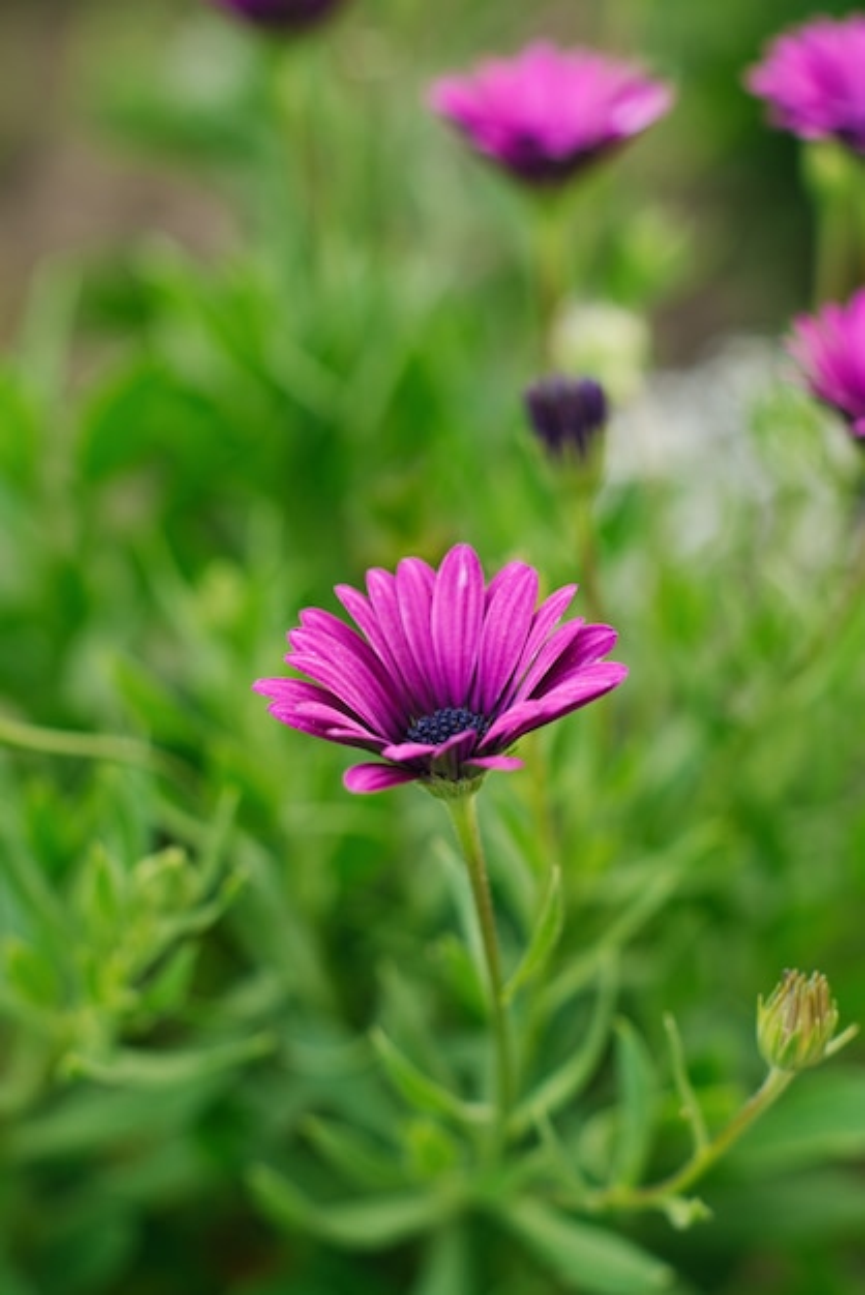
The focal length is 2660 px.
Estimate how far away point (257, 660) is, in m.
0.498
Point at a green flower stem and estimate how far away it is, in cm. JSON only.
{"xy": [491, 950], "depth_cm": 38.0}
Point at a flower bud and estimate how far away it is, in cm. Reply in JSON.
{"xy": [797, 1022], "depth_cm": 37.3}
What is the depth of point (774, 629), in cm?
47.8
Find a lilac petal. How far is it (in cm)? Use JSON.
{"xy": [456, 623], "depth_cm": 38.0}
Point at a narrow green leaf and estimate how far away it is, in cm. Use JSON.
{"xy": [168, 1064], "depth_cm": 44.6}
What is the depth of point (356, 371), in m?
0.591
